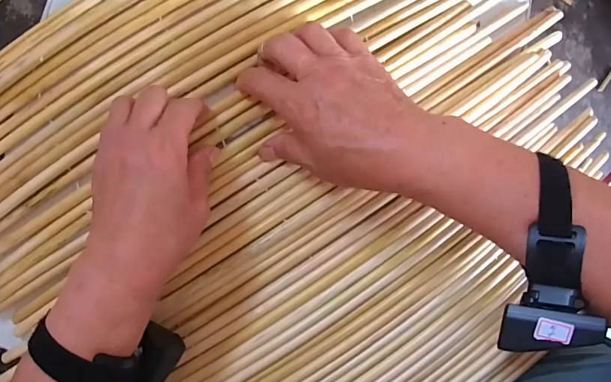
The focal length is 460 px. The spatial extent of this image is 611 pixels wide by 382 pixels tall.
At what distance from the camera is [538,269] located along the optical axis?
0.803 ft

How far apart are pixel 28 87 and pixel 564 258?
0.386 m

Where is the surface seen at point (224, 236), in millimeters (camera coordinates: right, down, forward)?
(-58, 33, 329)

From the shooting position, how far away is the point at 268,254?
335mm

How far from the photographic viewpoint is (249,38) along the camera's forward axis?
32.4 centimetres

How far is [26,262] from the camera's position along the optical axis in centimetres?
31.7

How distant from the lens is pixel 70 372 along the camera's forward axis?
0.741ft

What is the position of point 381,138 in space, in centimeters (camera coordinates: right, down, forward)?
(4.4, -3.0, 26.1)

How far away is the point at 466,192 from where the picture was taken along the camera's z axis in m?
0.252

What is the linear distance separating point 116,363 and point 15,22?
1.712ft

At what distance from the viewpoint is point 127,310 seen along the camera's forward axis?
0.788 feet

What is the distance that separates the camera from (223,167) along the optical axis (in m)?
0.328

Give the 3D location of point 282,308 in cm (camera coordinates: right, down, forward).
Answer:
(-1.7, 8.9, 34.3)

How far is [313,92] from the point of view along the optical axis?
272 millimetres

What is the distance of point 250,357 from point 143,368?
8.9cm
